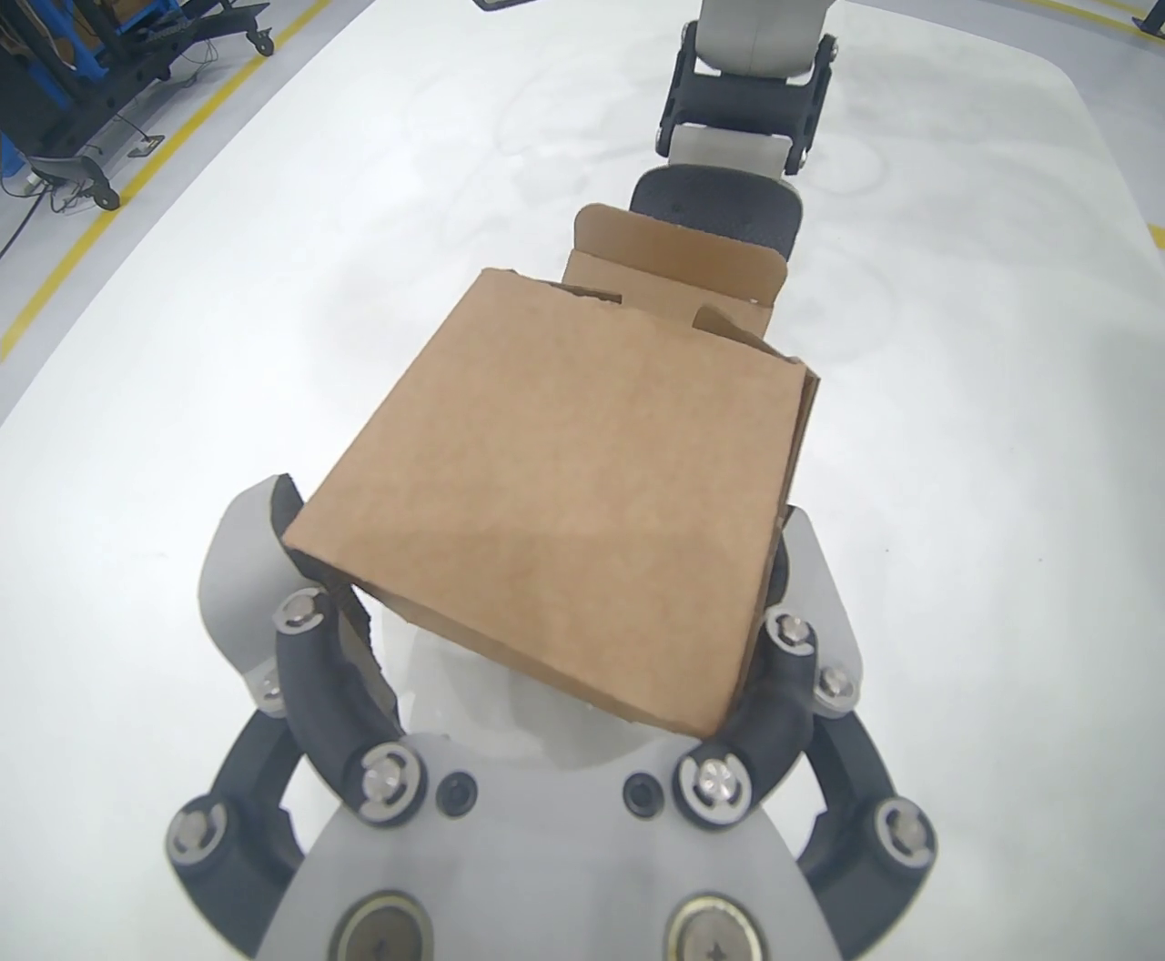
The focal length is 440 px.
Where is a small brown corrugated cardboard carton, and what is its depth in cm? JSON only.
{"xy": [568, 489], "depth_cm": 8.6}
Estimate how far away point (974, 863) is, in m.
0.12
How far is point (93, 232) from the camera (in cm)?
127.6
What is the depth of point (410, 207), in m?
0.24
